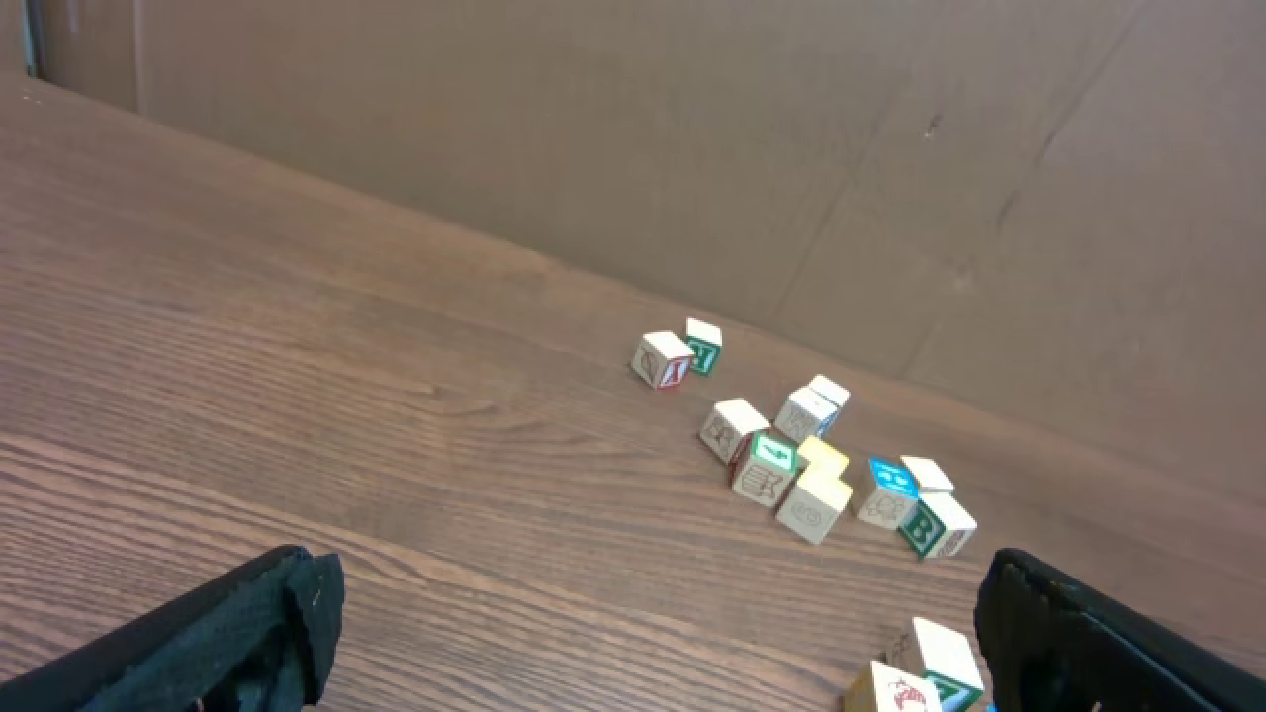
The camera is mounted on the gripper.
1. How wide do my fingers need to spread to hold the butterfly cube at (x=661, y=356)?
4 cm
2. What distance is the butterfly cube at (x=661, y=356) from the camera at?
47 cm
